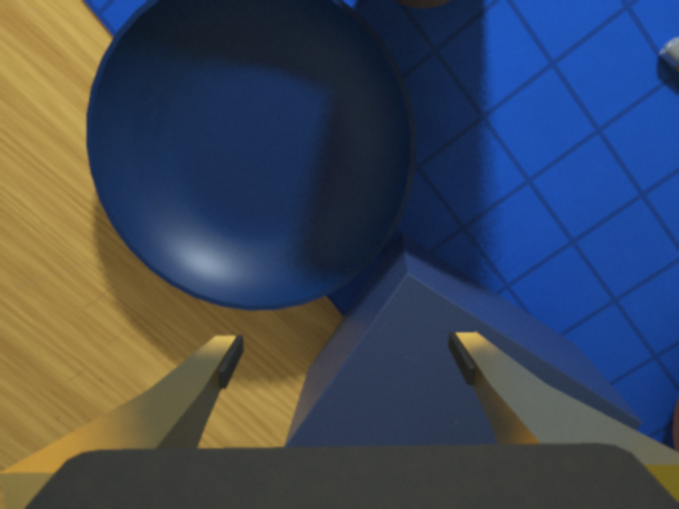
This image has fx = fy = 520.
camera-to-box located at (413, 365) distance (inches): 8.9
the point at (488, 19) camera distance (inches): 10.5
the bowl located at (251, 146) camera depth (inches): 11.4
true distance the bowl located at (251, 146) to the box located at (413, 365) (inches): 5.8
